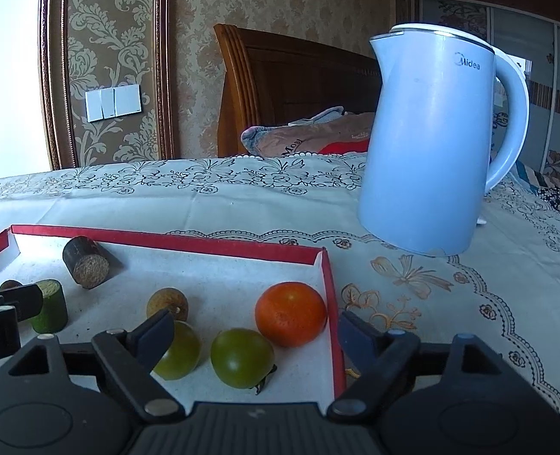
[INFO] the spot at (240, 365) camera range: 0.15 m
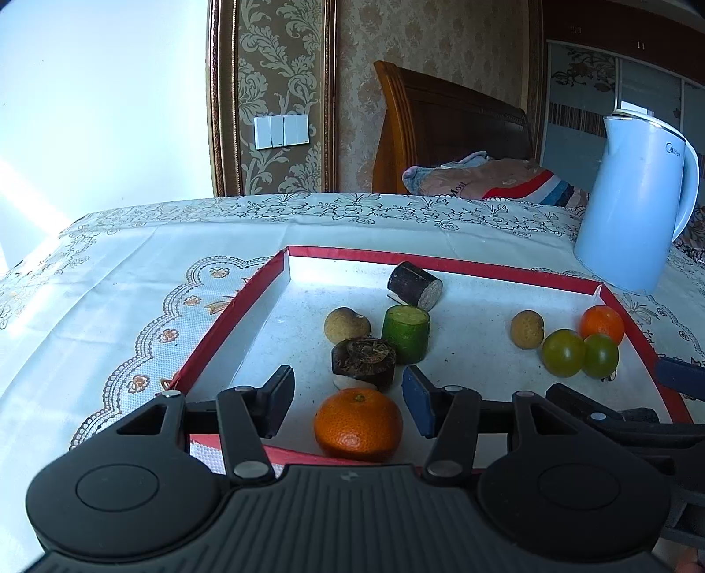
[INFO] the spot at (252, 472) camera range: 0.06 m
